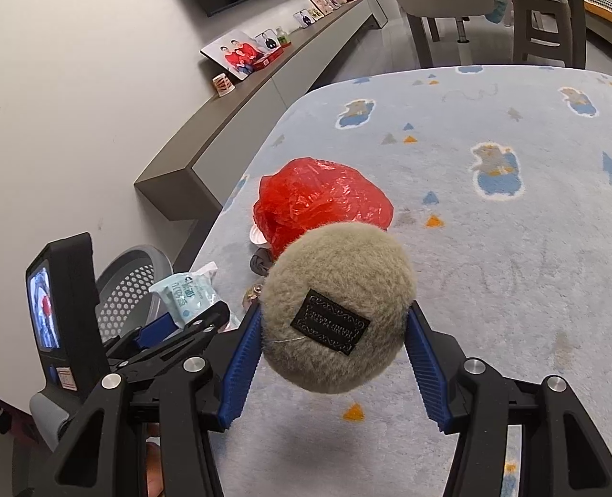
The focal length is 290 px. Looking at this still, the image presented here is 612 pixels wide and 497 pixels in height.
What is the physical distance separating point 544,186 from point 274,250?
26.2cm

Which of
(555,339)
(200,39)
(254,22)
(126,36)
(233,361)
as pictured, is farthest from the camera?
(254,22)

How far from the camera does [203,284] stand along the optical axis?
0.250 m

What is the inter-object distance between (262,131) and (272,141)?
576mm

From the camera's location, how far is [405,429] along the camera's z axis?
0.518 ft

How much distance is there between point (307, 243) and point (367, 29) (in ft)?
10.291

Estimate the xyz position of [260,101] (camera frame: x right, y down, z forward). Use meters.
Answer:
(-0.171, -0.514, 0.934)

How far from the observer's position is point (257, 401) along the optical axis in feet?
0.696

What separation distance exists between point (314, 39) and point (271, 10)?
0.477 meters

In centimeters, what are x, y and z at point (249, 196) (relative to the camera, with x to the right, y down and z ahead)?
(-7.6, -6.9, 38.3)

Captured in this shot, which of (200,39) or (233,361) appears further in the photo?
(200,39)

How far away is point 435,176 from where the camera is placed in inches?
10.71

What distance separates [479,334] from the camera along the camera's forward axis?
172mm

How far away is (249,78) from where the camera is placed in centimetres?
104.8

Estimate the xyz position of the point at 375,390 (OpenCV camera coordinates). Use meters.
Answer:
(0.046, 0.099, 0.183)

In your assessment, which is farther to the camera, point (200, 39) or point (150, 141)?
point (200, 39)

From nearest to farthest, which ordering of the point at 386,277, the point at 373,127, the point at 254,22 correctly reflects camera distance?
the point at 386,277, the point at 373,127, the point at 254,22

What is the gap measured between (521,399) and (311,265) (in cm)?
8.2

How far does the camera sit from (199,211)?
2.837 feet

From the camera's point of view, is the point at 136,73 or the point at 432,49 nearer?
the point at 136,73

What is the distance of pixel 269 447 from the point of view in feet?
0.606

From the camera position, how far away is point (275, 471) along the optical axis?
6.75 inches

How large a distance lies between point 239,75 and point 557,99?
114.0 cm
